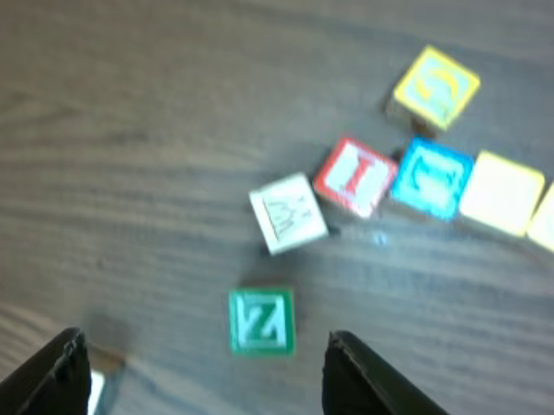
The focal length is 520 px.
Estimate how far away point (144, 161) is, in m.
0.297
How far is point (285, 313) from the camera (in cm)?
24.0
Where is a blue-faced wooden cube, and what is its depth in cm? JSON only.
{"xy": [434, 172], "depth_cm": 23.7}
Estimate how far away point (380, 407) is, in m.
0.066
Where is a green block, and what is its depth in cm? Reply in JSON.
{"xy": [260, 305], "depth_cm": 24.3}
